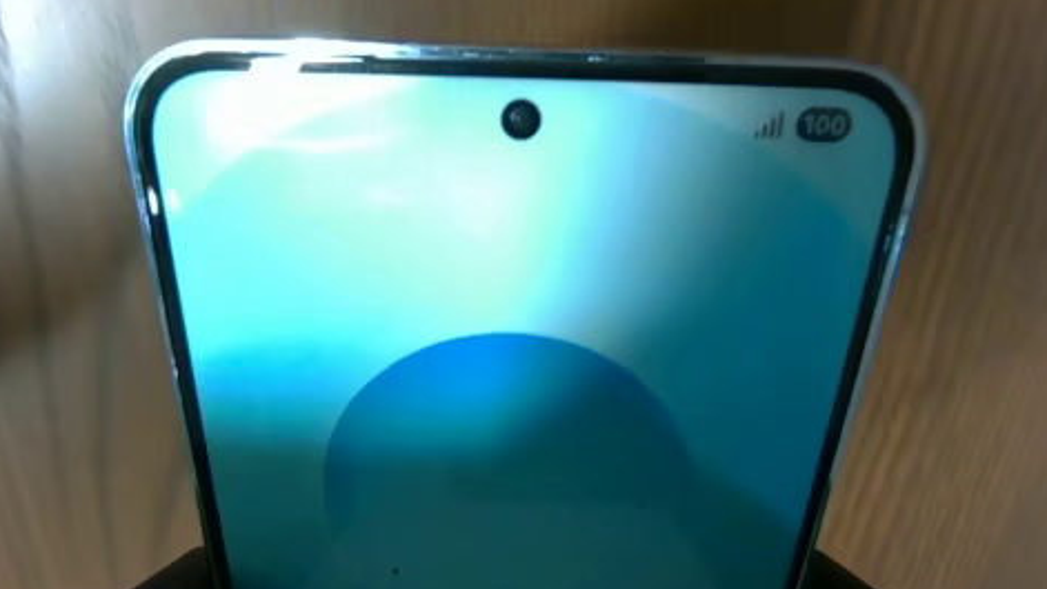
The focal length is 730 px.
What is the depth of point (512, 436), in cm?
7.8
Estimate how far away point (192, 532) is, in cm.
27.0
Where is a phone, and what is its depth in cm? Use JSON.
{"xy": [523, 261], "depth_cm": 7.1}
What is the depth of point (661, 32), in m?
0.23
